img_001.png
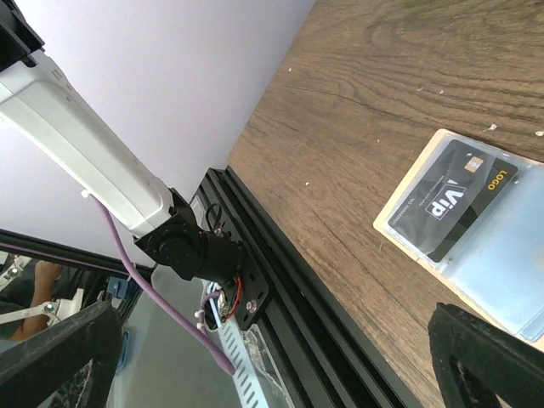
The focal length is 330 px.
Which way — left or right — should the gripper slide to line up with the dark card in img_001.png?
right
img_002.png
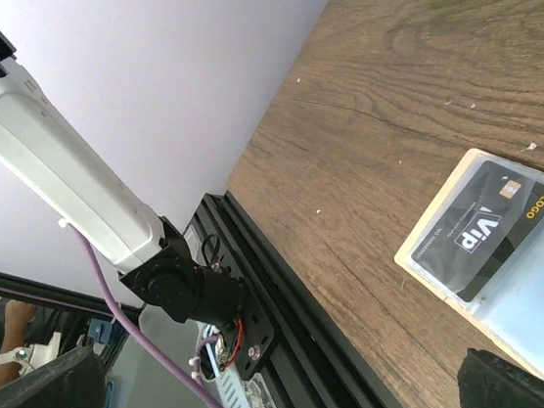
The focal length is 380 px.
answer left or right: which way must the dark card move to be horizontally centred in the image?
left
